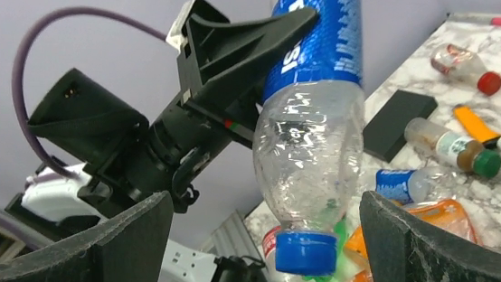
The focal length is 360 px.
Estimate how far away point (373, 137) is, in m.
0.734
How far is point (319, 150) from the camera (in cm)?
17.2
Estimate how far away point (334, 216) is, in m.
0.172
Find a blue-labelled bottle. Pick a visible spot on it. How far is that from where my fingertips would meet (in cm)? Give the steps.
Where the fingertips would meet: at (264, 199), depth ≈ 14.9 cm
Blue-labelled bottle: at (310, 123), depth ≈ 17.6 cm
Forward = object depth - fingertip depth = 17.6 - 14.9 = 2.7 cm
Right of the fingertips ≈ 2.2 cm
Down from the fingertips ≈ -3.4 cm
Distance = √(forward² + right² + down²) = √(2.7² + 2.2² + (-3.4)²) = 4.9 cm
